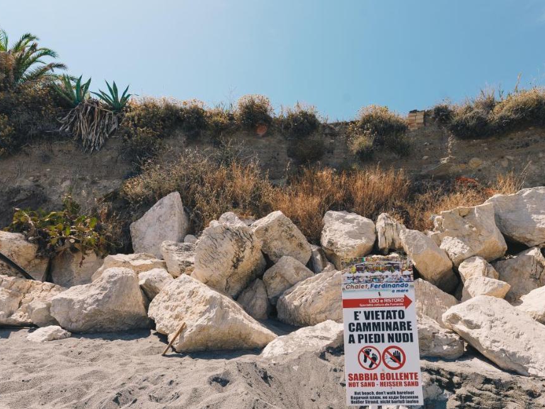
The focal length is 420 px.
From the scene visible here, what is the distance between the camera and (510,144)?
9579 mm

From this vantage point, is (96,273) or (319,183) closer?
(96,273)

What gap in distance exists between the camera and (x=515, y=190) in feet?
27.3

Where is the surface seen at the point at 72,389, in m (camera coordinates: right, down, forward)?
(-1.72, 1.61, 3.85)

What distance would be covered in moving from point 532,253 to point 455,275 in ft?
3.67

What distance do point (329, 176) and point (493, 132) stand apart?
441cm

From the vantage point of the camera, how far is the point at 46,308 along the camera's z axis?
5.68 m

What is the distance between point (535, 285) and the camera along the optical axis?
534 cm

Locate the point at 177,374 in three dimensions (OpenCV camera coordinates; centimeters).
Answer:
(-85, 154, 391)

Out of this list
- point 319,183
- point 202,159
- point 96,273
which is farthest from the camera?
point 202,159

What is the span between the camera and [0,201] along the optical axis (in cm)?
1056

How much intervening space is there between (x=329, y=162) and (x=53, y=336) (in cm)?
739

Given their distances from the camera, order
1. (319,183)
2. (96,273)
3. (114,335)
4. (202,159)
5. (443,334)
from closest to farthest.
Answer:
(443,334)
(114,335)
(96,273)
(319,183)
(202,159)

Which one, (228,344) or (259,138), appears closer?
(228,344)

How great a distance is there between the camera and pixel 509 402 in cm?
319

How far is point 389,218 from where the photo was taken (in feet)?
21.3

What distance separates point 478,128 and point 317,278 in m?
6.94

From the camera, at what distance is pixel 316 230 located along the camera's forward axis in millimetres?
7578

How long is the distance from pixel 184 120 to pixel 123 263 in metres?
6.13

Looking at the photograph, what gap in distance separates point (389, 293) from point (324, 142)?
9134 millimetres

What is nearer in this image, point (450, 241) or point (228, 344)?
point (228, 344)

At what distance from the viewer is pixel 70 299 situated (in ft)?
18.1

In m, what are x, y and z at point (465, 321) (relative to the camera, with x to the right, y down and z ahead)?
(1.98, 1.20, 4.05)
